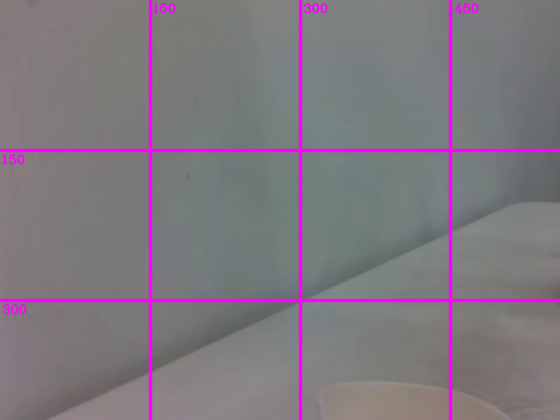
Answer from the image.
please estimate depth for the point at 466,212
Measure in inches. 29.2 in.
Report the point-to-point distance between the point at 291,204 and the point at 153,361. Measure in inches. 7.9 in.
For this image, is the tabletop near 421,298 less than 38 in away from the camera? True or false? True.
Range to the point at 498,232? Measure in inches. 27.0 in.
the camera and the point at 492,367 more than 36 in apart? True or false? False.
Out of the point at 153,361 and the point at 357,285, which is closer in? The point at 153,361.
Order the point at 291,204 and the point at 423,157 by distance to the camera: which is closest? The point at 291,204.
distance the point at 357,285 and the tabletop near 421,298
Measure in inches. 3.0 in.
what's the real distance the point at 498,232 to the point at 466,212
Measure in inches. 2.5 in.
